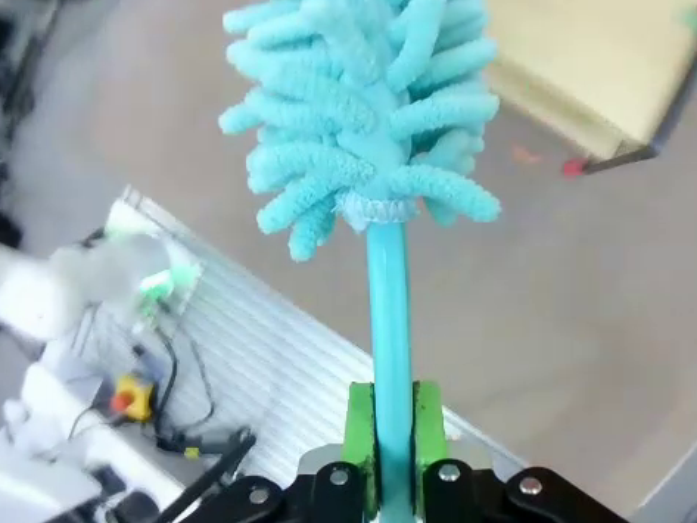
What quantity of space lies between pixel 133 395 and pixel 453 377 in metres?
0.678

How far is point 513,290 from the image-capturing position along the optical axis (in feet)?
2.334

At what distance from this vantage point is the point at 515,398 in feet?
2.403

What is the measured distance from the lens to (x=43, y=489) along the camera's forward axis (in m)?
0.827

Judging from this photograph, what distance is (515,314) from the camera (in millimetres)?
716

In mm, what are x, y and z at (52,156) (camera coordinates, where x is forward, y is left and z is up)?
(1980, 1253, 439)

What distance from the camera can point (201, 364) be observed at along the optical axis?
40.91 inches

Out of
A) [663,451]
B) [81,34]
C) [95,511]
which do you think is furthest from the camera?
[81,34]

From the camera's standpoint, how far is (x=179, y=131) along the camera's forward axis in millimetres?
823

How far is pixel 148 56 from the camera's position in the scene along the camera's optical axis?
2.696 feet

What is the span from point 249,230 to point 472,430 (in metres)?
0.459

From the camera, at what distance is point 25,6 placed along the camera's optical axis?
5.913ft

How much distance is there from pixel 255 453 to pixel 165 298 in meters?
0.364

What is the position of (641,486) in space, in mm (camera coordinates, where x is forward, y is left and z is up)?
(692, -457, -354)

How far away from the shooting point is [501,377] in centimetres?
73.4

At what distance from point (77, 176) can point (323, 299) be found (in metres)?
1.624

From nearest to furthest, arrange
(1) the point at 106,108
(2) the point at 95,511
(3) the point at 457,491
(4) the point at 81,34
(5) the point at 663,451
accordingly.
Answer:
1. (3) the point at 457,491
2. (5) the point at 663,451
3. (1) the point at 106,108
4. (2) the point at 95,511
5. (4) the point at 81,34

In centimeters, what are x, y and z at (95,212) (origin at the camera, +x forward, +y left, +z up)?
(194.3, 100.6, 19.1)

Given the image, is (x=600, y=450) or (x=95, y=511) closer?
(x=600, y=450)

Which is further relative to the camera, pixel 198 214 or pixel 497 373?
pixel 198 214

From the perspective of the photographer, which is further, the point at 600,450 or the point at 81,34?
the point at 81,34

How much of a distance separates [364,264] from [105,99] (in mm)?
555

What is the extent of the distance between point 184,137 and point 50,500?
70.2 centimetres
